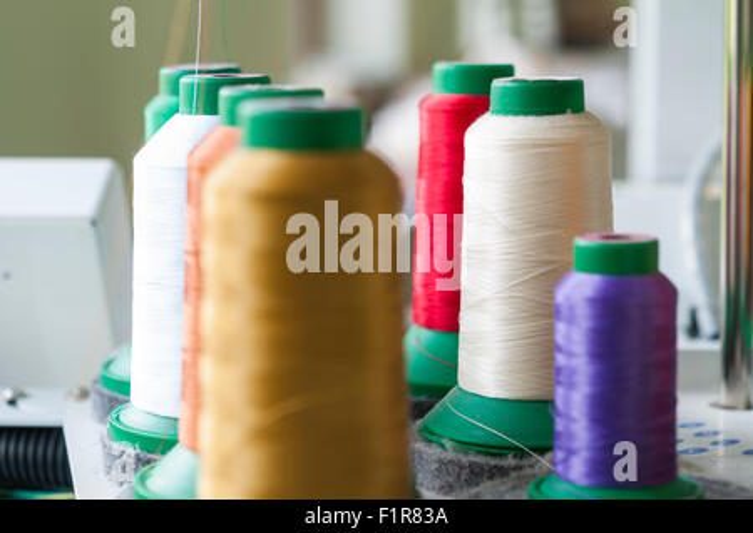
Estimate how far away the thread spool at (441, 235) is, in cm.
69.0
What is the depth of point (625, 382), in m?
0.556
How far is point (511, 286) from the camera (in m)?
0.617
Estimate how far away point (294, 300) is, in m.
0.520
